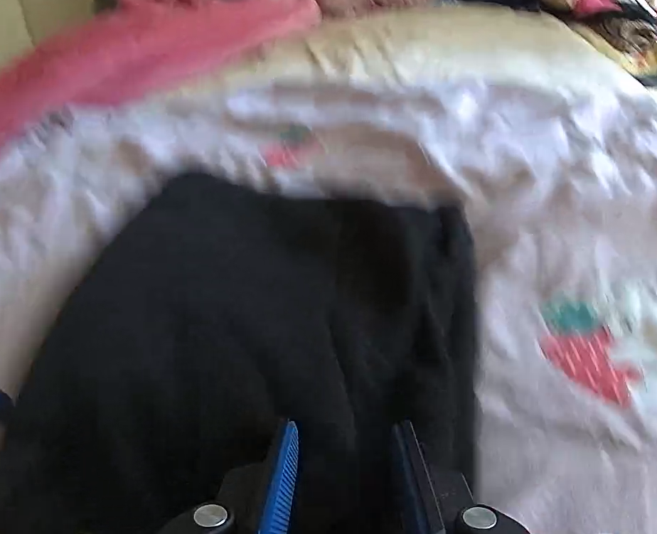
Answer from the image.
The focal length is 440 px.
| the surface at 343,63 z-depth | 72 cm |
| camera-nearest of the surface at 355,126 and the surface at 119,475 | the surface at 119,475 |
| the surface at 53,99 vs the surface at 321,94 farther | the surface at 53,99 |
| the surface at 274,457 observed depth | 9 cm |
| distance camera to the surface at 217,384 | 14 cm |
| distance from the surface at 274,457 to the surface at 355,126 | 34 cm |
